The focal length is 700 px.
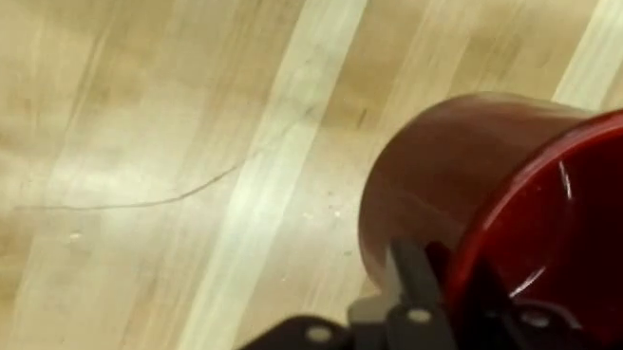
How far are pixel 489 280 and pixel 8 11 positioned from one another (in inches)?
8.93

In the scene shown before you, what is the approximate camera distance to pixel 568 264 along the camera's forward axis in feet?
0.746

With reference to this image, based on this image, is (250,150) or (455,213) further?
(250,150)

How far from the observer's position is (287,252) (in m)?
0.337

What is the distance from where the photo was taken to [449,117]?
0.194 metres

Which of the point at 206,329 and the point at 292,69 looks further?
the point at 206,329

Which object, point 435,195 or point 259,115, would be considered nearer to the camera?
point 435,195

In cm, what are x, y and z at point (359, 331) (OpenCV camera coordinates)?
(0.9, 3.0, 13.0)

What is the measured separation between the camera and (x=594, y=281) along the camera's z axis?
0.713ft

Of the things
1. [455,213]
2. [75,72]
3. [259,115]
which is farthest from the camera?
[259,115]

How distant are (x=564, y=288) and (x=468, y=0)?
148 millimetres

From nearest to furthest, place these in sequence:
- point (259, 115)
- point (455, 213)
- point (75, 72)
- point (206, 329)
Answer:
point (455, 213) → point (75, 72) → point (259, 115) → point (206, 329)

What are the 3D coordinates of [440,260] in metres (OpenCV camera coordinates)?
(0.029, 0.019, 0.156)

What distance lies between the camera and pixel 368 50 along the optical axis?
12.40 inches

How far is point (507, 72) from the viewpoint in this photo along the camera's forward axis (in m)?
0.331

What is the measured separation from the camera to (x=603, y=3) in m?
0.330

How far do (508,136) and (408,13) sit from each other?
0.168 m

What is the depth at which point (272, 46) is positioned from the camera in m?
0.306

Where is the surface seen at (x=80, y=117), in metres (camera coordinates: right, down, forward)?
(-0.099, -0.024, 0.299)

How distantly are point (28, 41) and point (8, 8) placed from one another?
1.4cm

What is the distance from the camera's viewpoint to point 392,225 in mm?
187

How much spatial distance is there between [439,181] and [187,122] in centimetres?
16.6

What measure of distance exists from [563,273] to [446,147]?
0.081m
